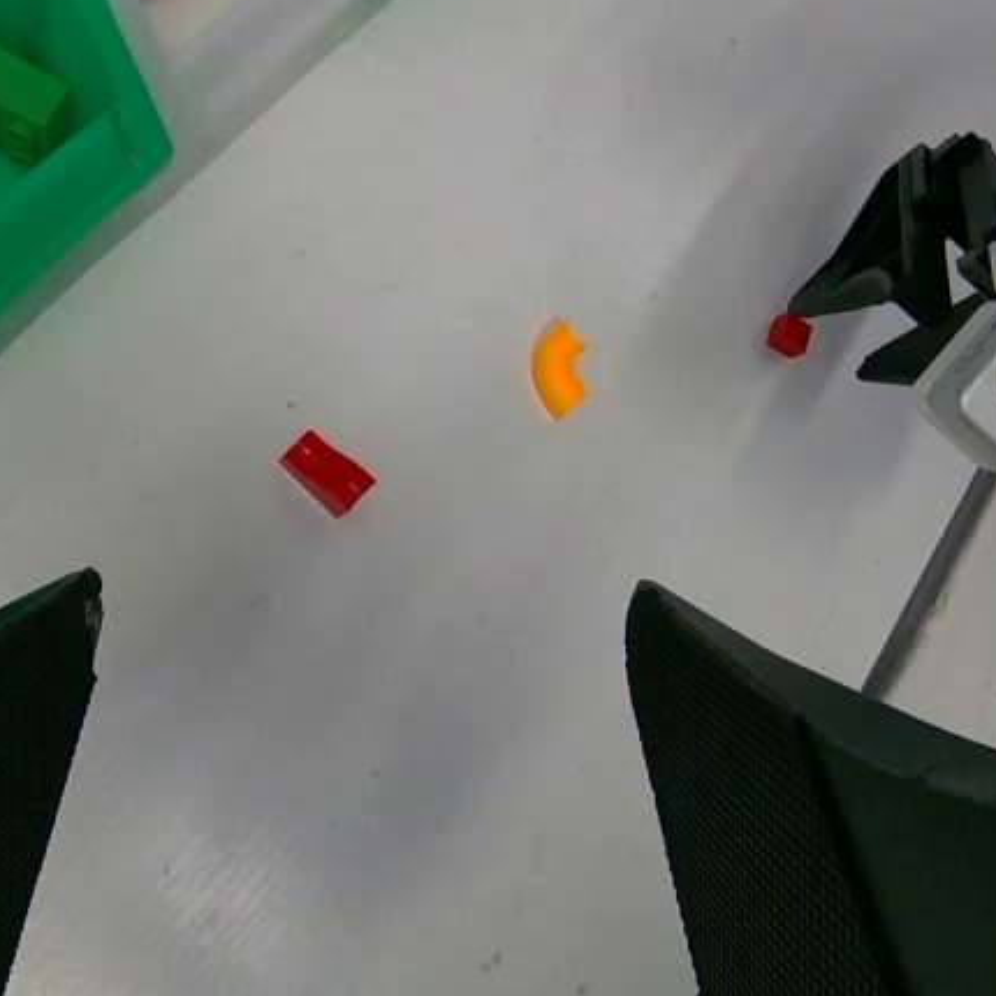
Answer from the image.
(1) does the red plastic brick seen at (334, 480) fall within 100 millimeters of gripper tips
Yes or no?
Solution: no
